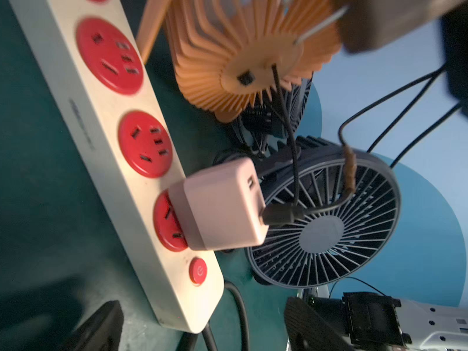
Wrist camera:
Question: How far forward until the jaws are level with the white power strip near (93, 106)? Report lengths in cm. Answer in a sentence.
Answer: In the gripper's forward direction, the gap from the tips to the white power strip near (93, 106) measures 2.8 cm.

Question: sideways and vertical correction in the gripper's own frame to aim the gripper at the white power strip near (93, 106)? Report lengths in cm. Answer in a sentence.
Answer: In gripper coordinates, pointing the fingers straight at the white power strip near (93, 106) calls for a shift of 4.9 cm left and 7.7 cm up.

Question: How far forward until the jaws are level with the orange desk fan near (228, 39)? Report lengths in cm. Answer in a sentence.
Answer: In the gripper's forward direction, the gap from the tips to the orange desk fan near (228, 39) measures 6.9 cm.

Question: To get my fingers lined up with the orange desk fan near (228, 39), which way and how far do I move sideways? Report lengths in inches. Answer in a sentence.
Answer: Measured left/right from the fingertips, the orange desk fan near (228, 39) sits 0.5 in right.

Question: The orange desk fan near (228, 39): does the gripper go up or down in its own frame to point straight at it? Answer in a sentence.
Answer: In the tool frame, the vertical direction toward the orange desk fan near (228, 39) is up.

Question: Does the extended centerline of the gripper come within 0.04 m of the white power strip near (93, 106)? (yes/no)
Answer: No.

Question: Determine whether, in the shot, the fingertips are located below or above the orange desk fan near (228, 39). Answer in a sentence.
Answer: The fingertips appear below the orange desk fan near (228, 39) in the shot.

